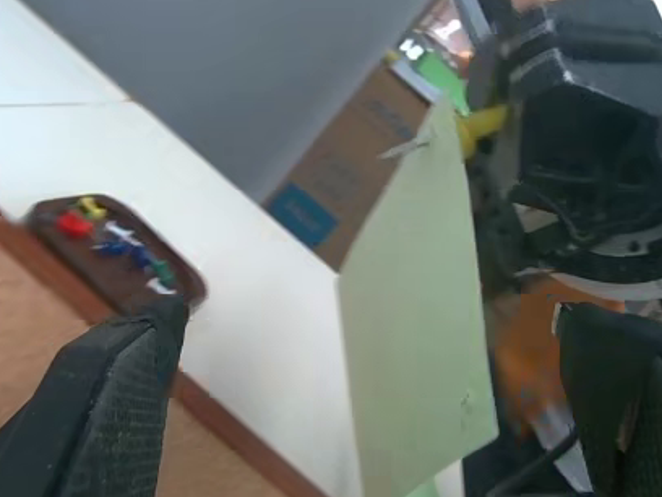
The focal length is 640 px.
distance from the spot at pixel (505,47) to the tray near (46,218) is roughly 27 cm
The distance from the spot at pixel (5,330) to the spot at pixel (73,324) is 3 cm.
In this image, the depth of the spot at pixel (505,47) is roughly 13 cm.
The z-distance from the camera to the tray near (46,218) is 32 cm.
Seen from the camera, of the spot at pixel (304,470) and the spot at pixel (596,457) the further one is the spot at pixel (304,470).
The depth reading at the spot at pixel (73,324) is 27 cm.
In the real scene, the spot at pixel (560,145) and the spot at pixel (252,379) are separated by 26 cm, point to point.
